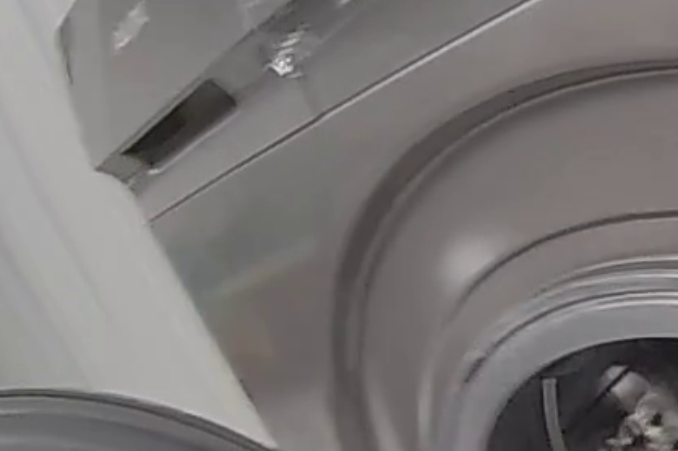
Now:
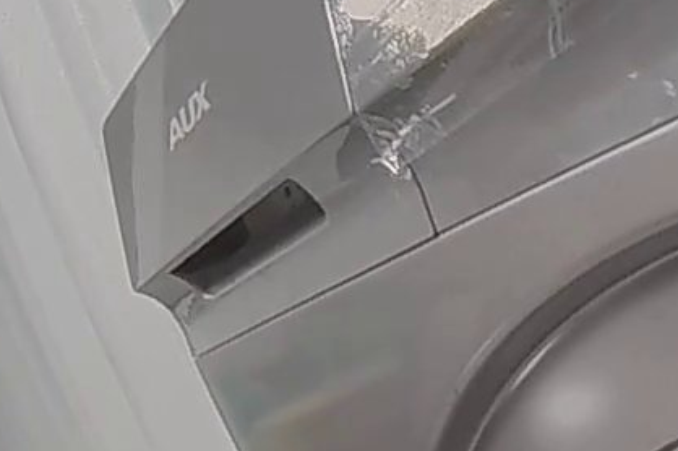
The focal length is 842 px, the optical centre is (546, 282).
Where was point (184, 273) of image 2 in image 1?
[132, 155]
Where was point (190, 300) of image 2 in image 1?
[139, 176]
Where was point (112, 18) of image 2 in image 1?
out of view
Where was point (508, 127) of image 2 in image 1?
[361, 38]
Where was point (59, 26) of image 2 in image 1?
out of view
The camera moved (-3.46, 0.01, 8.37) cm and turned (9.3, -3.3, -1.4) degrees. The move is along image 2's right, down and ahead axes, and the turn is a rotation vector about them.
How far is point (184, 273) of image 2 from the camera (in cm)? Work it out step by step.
In image 1: (132, 155)
Lens distortion: too large to triangulate
Depth by eye ≈ 34.1 cm
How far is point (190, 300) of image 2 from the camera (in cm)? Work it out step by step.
In image 1: (139, 176)
Lens distortion: too large to triangulate
Depth by eye ≈ 35.7 cm
